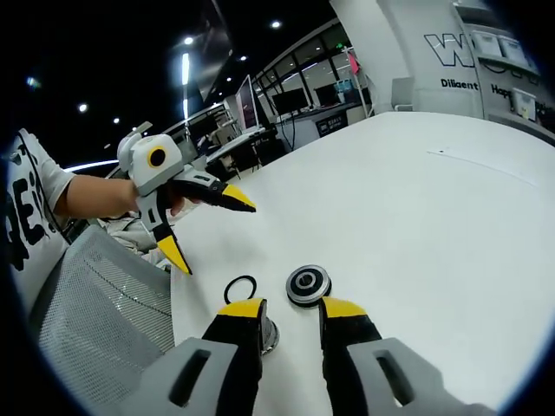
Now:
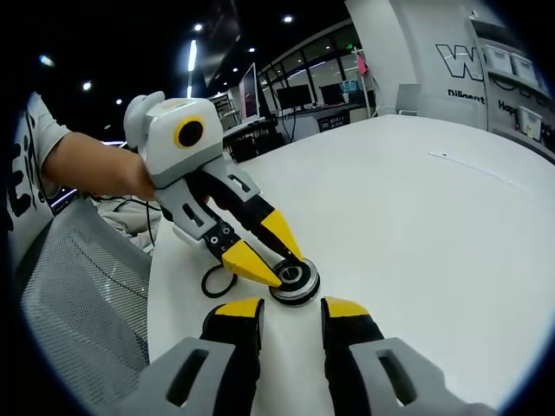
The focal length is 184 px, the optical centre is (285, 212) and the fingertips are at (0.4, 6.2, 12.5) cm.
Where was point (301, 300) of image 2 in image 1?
[315, 303]
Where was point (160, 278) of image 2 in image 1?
[183, 291]
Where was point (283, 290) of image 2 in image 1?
[299, 295]
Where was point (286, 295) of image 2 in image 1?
[302, 298]
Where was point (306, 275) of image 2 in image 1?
[319, 280]
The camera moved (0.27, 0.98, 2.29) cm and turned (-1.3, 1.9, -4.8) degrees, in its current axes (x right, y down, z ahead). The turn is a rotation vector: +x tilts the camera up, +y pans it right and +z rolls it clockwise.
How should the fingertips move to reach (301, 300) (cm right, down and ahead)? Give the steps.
Same point in image 1: (315, 303)
Lens distortion: small
Corrected for the turn = (315, 303) rotated by (1.3, -1.9, 4.8) degrees = (301, 299)
Parallax in y = 299 - 300 = -1 px, too small to triangulate
Estimated depth ~ 13.3 cm
Right of the camera ~ 1.3 cm
Down from the camera ~ 6.9 cm
From the fingertips = (right, down, depth) - fingertips = (1.3, 6.9, 13.3) - (0.4, 6.2, 12.5) = (0.9, 0.7, 0.8) cm
Between the fingers? maybe
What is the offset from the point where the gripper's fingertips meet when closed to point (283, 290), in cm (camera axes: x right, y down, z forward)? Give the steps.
Same point in image 1: (299, 295)
Lens distortion: small
Corrected for the turn = (299, 295) rotated by (1.3, -1.9, 4.8) degrees = (286, 291)
Parallax in x = 286 - 283 = 3 px, too small to triangulate
Estimated depth ~ 13.5 cm
Right of the camera ~ -0.2 cm
Down from the camera ~ 6.1 cm
From the fingertips = (right, down, depth) - fingertips = (-0.2, 6.1, 13.5) - (0.4, 6.2, 12.5) = (-0.6, -0.1, 1.0) cm
Between the fingers? maybe
